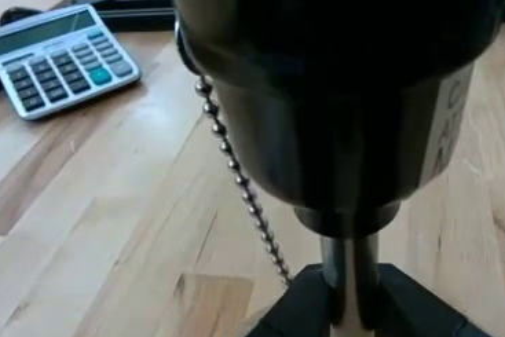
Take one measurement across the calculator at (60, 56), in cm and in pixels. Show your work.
Real size ≈ 11.9 cm
Edge pixels: (1, 80), (114, 36)
Size in the image = sqrt((114 - 1)^2 + (80 - 36)^2) = 121 px
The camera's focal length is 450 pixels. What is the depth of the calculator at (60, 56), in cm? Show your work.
Distance = focal length * real size / size in the image = 450 * 11.9 / 121 = 44.3 cm
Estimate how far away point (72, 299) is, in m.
0.265
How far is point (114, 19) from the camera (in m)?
0.554
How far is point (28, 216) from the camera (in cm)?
32.2
